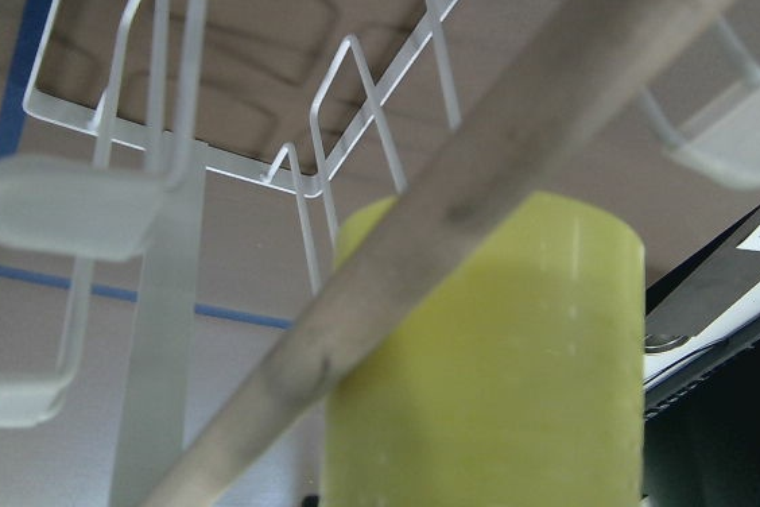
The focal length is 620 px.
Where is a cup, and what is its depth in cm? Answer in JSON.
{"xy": [492, 360], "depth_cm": 10.2}
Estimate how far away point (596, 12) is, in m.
0.067
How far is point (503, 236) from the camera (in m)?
0.106
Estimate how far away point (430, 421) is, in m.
0.102
